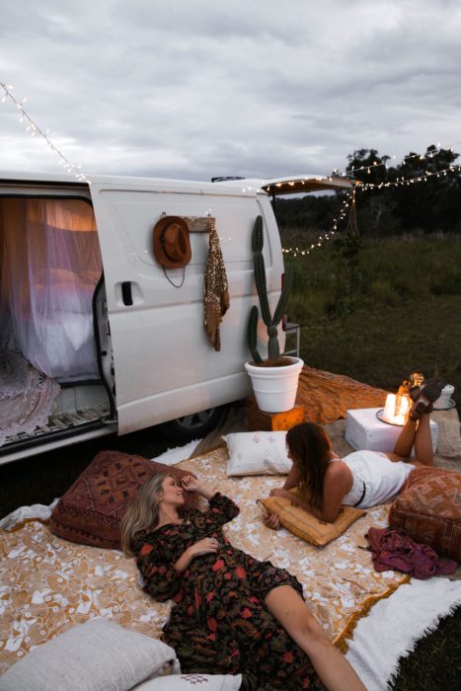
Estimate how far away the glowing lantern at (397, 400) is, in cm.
404.7
